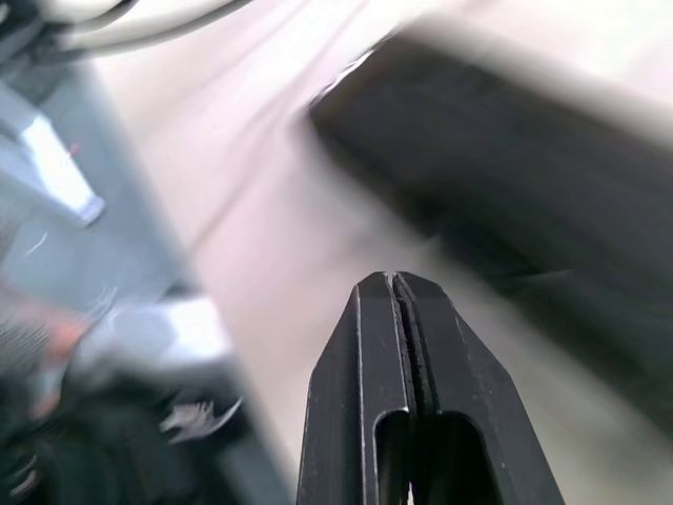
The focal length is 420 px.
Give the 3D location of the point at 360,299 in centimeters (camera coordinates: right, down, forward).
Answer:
(0.5, 0.9, 7.6)

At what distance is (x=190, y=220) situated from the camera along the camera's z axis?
20.1 centimetres

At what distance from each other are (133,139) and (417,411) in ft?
0.787

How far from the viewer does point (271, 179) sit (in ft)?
0.637

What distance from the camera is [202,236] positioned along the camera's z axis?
0.638 ft

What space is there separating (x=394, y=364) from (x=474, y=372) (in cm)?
1.2

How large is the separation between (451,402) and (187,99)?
236 millimetres

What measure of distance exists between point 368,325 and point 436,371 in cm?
1.4

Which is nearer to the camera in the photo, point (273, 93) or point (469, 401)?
point (469, 401)

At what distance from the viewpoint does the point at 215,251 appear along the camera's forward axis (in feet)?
0.616

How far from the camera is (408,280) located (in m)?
0.084

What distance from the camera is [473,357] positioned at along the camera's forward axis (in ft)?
0.213

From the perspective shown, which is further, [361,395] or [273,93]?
[273,93]

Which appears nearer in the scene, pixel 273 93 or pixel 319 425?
pixel 319 425

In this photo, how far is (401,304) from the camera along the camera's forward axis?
7.7cm

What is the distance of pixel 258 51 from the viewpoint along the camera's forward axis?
0.241 metres

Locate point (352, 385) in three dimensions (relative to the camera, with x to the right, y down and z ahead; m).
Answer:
(0.003, 0.020, 0.062)

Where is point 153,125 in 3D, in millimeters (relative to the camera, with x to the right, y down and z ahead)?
(-104, -74, 241)

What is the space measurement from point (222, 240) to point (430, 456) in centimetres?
14.8

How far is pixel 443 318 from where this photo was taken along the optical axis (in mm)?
72

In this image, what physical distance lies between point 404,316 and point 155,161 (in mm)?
198
